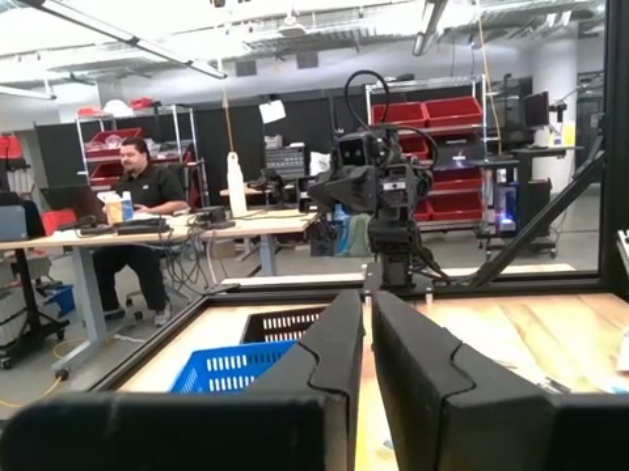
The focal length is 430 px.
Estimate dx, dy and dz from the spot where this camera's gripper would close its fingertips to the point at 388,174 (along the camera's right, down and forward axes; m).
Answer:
(0.090, -0.105, 0.484)

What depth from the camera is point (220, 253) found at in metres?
2.896

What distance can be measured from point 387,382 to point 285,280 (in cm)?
84.7

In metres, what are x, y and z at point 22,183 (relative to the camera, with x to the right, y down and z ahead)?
(-1.873, -0.332, 2.773)

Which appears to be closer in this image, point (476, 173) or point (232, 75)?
point (476, 173)

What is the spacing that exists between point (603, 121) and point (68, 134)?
4.500 metres

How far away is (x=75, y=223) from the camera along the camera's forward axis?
2.645 metres

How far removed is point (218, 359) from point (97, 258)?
2.813 meters

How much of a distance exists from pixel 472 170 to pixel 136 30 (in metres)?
3.305

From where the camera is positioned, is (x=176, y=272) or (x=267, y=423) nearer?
(x=267, y=423)

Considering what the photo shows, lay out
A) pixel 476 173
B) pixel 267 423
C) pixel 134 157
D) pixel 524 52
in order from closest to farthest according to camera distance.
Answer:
pixel 267 423 → pixel 134 157 → pixel 476 173 → pixel 524 52

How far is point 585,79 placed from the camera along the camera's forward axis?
4.108 metres

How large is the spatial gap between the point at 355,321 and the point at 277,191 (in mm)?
2753

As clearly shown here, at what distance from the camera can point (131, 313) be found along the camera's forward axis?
3290mm

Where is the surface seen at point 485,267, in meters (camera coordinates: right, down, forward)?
(0.305, 0.057, 0.744)

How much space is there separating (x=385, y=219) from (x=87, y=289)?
2.610 meters

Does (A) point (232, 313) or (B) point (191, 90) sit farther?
(B) point (191, 90)

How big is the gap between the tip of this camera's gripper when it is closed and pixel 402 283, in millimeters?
672

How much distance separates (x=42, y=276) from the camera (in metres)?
3.052

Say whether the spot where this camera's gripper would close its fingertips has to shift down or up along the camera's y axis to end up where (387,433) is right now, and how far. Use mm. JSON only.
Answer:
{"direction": "down", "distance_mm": 174}

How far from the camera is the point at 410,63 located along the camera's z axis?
4.430m

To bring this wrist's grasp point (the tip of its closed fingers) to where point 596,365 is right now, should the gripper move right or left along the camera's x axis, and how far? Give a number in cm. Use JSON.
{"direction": "right", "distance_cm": 32.1}

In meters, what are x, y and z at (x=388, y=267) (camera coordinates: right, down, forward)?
(0.135, 0.058, 0.766)

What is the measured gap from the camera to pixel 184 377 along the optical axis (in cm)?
45.6

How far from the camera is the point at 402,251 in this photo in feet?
2.485

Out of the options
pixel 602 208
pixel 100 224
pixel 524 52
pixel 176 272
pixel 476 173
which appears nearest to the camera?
pixel 602 208

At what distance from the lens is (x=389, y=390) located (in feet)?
0.281
